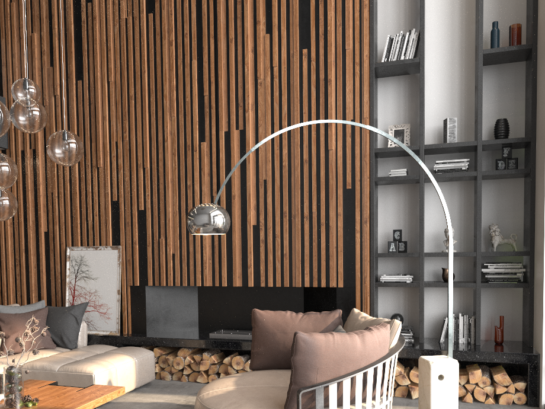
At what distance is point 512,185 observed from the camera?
514 cm

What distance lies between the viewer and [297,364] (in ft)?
9.59

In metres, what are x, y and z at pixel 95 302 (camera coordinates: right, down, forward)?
(-2.01, 1.10, 5.75)

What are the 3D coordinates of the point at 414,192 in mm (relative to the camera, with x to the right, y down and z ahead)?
(1453, -109, 5397)

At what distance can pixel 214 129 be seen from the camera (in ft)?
18.2

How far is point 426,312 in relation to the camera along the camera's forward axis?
17.2ft

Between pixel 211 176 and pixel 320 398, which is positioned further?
pixel 211 176

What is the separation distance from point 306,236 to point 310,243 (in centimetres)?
8

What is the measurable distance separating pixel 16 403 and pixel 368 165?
366cm

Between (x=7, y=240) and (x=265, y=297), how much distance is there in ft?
10.7

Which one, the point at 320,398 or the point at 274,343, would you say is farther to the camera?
the point at 274,343

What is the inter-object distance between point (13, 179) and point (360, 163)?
3.06 m

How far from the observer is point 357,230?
5.03 metres

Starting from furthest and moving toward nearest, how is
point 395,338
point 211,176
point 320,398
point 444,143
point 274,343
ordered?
1. point 211,176
2. point 444,143
3. point 274,343
4. point 395,338
5. point 320,398

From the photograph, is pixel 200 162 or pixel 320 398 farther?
pixel 200 162

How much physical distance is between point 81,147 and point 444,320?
11.8ft

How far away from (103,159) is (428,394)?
423 centimetres

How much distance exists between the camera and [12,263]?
622 cm

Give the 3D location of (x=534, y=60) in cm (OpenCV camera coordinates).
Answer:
(231, -126, 488)

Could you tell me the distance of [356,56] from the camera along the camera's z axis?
5.18 metres

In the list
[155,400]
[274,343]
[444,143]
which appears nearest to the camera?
[274,343]

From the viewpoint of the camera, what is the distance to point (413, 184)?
17.7ft

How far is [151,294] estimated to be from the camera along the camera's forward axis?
572cm
